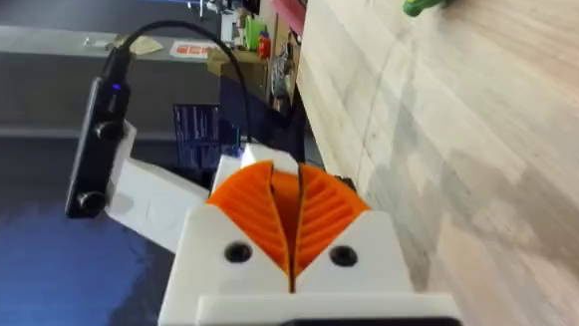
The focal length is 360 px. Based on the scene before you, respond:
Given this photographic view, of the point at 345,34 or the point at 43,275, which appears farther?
the point at 43,275

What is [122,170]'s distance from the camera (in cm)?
30.2

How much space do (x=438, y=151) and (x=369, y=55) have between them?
0.17m

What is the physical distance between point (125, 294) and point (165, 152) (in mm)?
813

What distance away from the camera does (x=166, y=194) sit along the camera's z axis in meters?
0.29

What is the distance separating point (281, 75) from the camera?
51.07 inches

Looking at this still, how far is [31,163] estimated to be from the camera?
204.3 centimetres

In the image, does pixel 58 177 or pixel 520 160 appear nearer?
pixel 520 160

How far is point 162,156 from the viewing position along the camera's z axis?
2179 mm

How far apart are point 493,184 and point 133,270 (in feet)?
6.41

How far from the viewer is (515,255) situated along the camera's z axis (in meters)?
0.21

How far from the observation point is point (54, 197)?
197.3 centimetres

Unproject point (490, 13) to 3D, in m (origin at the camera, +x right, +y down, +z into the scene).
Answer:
(0.125, -0.093, 0.225)

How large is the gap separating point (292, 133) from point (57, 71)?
5.852ft

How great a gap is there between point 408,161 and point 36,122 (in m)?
2.34

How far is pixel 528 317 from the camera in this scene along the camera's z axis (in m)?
0.20

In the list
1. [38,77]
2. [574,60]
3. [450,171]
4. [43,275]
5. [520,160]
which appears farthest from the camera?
[38,77]

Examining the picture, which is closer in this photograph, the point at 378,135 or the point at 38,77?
the point at 378,135

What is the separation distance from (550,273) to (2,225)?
7.770 feet

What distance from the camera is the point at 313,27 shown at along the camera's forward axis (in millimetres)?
624

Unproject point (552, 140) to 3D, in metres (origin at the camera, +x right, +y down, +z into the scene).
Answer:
(0.134, -0.012, 0.187)

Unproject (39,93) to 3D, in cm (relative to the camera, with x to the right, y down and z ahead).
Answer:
(-140.1, -39.1, 200.9)

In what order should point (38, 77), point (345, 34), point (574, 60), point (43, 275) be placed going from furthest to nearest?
point (38, 77) > point (43, 275) > point (345, 34) > point (574, 60)
